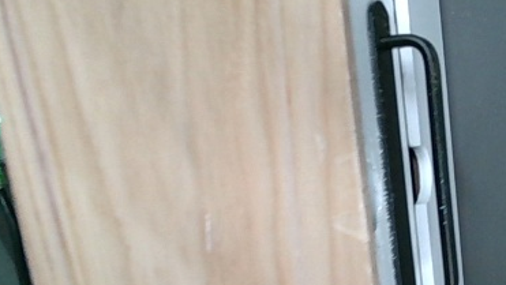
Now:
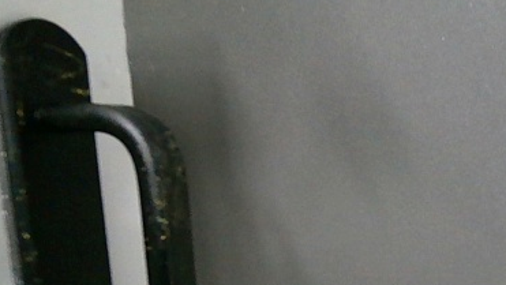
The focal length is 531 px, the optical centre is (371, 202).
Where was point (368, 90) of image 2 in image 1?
out of view
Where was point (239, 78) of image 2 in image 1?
out of view
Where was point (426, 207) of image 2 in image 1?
out of view
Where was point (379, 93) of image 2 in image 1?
out of view
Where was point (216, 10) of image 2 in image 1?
out of view
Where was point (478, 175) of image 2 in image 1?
out of view
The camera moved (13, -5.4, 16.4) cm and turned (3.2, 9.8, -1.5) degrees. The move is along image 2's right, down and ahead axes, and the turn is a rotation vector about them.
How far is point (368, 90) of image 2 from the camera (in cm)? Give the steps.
In image 1: out of view, so can't triangulate
Estimated depth ≈ 27.0 cm
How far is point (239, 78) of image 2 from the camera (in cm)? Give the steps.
In image 1: out of view, so can't triangulate
Estimated depth ≈ 28.1 cm
